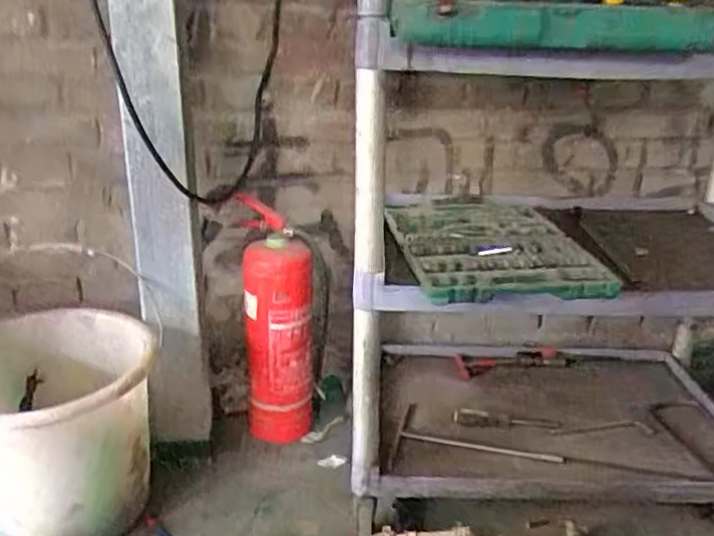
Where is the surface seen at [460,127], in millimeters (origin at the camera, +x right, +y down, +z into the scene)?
(192, -258, 1248)

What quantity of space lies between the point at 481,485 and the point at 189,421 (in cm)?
52.7

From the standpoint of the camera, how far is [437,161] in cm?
128.1

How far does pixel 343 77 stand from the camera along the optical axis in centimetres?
114.0

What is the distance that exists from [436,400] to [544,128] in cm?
56.8

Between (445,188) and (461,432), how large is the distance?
438mm

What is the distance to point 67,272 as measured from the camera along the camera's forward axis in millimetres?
1274

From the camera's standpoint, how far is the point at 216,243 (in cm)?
131.3

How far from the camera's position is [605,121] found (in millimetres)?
1376

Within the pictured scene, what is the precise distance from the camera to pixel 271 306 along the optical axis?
3.923 feet

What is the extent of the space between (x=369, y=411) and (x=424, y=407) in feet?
0.748

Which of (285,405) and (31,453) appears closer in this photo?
(31,453)

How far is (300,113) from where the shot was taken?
3.955ft

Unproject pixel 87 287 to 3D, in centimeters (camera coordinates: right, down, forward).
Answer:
(-51.3, 3.7, 128.9)

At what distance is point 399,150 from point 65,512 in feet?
2.758

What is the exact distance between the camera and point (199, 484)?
119.1 centimetres

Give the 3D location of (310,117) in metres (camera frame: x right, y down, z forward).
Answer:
(-0.083, -0.267, 1.205)

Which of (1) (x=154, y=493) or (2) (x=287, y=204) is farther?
(2) (x=287, y=204)

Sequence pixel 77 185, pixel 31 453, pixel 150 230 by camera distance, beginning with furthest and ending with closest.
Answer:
pixel 77 185
pixel 150 230
pixel 31 453

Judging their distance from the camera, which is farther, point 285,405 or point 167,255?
point 285,405

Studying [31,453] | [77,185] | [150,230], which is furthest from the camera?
[77,185]

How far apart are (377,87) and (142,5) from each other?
0.372 m

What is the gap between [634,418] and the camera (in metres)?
1.192
